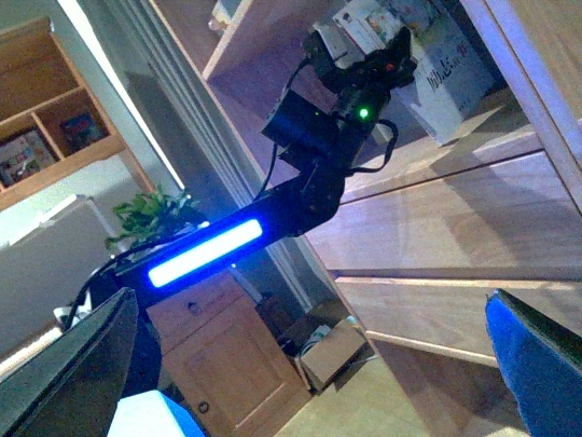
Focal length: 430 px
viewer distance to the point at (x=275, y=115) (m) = 0.47
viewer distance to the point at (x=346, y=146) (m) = 0.49
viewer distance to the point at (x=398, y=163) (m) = 0.68
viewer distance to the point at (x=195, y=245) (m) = 0.44
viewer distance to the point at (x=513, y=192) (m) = 0.47
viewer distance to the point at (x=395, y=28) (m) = 0.58
